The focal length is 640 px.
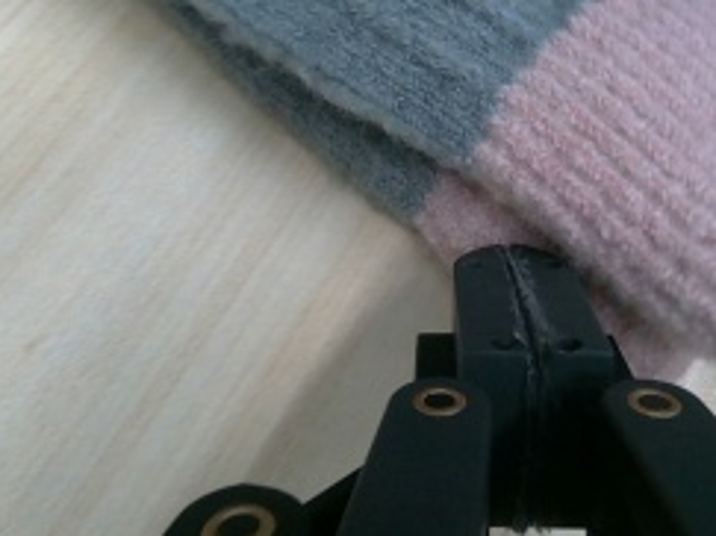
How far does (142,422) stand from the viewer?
10.8 centimetres

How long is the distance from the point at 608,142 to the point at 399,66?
1.58 inches

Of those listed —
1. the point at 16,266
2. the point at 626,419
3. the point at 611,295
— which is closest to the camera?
the point at 626,419

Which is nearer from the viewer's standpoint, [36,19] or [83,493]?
[83,493]

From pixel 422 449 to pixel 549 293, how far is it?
0.112 ft

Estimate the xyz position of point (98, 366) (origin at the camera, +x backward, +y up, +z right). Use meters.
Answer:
(-0.110, -0.016, -0.041)

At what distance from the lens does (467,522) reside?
0.171 ft

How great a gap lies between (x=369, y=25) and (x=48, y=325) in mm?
76

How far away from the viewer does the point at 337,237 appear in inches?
4.72

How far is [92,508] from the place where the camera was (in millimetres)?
104

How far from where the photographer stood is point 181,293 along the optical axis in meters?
0.12

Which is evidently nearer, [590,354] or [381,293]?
[590,354]

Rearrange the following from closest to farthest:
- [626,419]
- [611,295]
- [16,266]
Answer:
1. [626,419]
2. [611,295]
3. [16,266]

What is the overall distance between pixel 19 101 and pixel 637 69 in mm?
111

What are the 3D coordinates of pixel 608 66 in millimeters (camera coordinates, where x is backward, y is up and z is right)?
(-110, 37, 45)

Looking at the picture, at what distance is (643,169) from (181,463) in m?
0.09

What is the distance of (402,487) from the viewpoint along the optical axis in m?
0.06

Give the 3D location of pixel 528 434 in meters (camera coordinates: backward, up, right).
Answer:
(-0.074, -0.020, 0.020)

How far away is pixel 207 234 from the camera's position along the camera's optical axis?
4.66 inches

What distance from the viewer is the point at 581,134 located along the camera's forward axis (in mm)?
108

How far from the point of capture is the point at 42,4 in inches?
5.12

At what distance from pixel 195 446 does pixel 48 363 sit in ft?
0.09

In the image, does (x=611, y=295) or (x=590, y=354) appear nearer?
(x=590, y=354)
